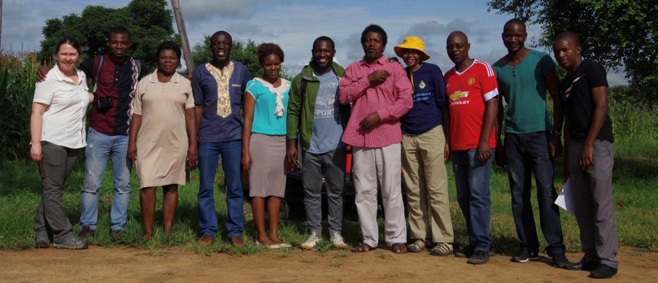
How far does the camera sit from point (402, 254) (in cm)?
569

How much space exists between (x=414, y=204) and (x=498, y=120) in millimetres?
1044

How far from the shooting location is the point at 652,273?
5.09 m

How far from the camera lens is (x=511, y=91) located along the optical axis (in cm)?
523

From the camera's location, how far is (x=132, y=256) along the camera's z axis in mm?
5605

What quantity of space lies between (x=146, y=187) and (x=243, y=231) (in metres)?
1.17

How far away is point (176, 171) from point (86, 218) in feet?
3.24

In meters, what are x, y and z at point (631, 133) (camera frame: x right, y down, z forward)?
(7.63, -0.19, 16.33)

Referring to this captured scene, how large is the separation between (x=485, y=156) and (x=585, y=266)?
45.6 inches

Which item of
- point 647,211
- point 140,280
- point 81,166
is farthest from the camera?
point 81,166

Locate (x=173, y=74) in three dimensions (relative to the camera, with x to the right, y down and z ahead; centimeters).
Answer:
(-142, -62, 593)

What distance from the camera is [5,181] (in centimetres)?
928

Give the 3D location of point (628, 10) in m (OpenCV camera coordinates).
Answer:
(4.49, -1.97, 9.71)

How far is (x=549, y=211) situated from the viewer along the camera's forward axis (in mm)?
5234

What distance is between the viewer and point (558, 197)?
5.16 m

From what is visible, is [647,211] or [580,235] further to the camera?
[647,211]

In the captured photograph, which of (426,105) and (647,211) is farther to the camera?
(647,211)

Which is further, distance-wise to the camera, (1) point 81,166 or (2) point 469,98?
(1) point 81,166

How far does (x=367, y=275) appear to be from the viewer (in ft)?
16.3

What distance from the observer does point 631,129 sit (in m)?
16.5

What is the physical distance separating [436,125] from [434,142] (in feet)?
0.48

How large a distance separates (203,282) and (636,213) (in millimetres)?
5481

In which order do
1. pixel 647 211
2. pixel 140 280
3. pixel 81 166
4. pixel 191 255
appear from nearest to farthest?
pixel 140 280 < pixel 191 255 < pixel 647 211 < pixel 81 166
